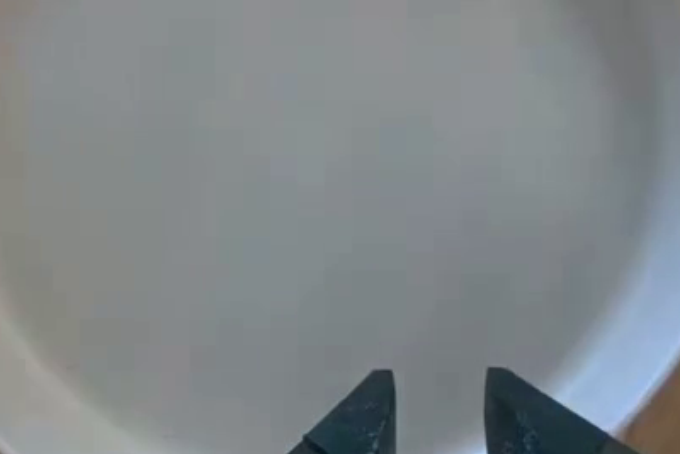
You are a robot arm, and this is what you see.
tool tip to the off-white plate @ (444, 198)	49 millimeters
